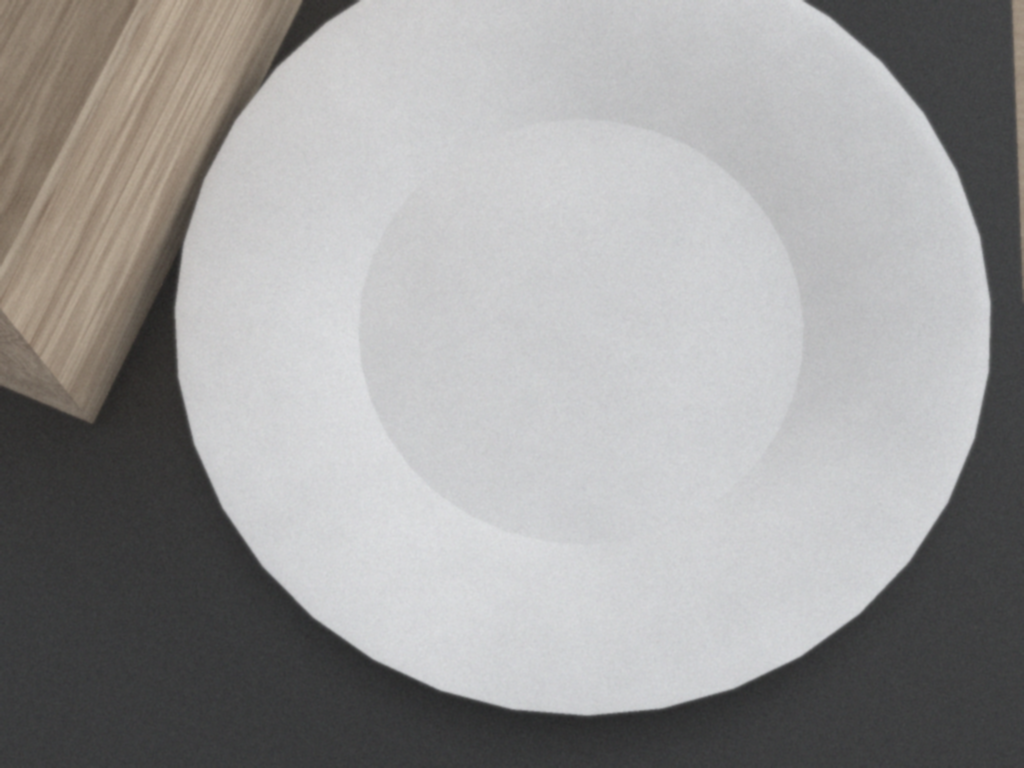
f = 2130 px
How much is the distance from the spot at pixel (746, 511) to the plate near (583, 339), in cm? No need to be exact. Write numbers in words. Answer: five centimetres
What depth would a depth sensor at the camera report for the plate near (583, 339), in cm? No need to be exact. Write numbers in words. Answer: forty-three centimetres
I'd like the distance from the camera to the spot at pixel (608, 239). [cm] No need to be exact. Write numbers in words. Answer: forty-four centimetres
